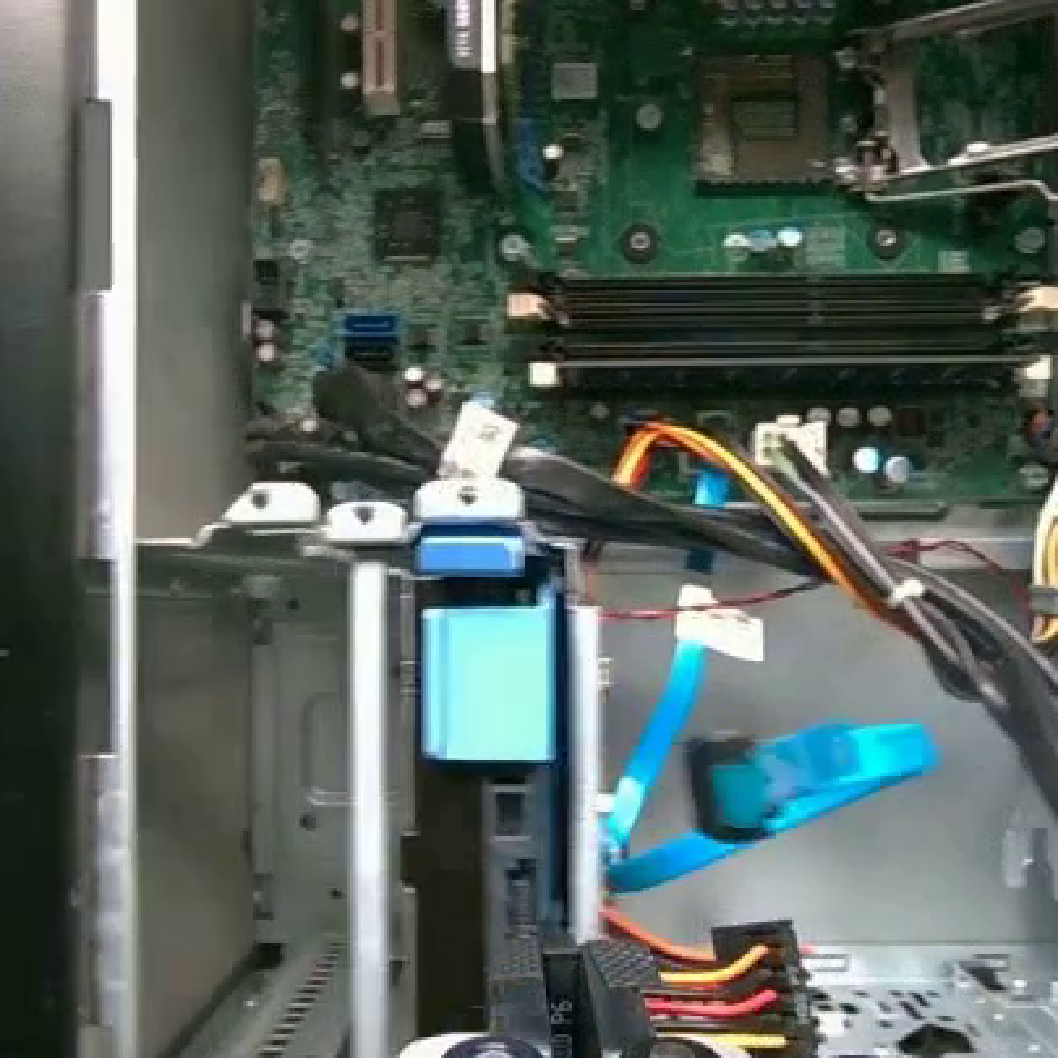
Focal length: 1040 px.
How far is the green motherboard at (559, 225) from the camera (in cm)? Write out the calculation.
True span ≈ 24.2 cm
Endpoints: (256, 221), (1048, 233)
Span in the image = √((1048 − 256)² + (233 − 221)²) = 792 px
Distance from the camera = focal length × true span / span in the image = 1040 × 24.2 / 792 = 31.8 cm
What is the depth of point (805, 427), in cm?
29.1
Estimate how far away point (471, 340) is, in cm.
31.7
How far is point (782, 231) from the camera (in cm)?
31.5
